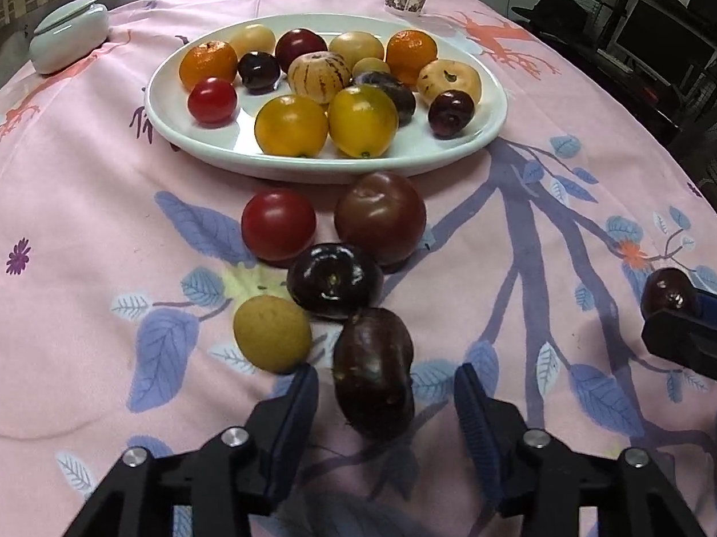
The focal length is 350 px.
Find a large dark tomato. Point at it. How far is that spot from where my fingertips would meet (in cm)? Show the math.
Where the fingertips would meet: at (383, 372), depth ≈ 13.1 cm
Large dark tomato: at (379, 216), depth ≈ 13.6 cm
Forward = object depth - fingertip depth = 13.6 - 13.1 = 0.5 cm
Right of the fingertips ≈ -0.2 cm
Down from the fingertips ≈ -6.0 cm
Distance = √(forward² + right² + down²) = √(0.5² + (-0.2)² + (-6.0)²) = 6.0 cm
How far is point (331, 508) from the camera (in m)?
0.100
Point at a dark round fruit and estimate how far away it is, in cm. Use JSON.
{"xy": [452, 108], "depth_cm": 19.3}
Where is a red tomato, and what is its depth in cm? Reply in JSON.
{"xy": [277, 218], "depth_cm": 13.8}
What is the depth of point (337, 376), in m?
0.103
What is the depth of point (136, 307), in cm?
12.6
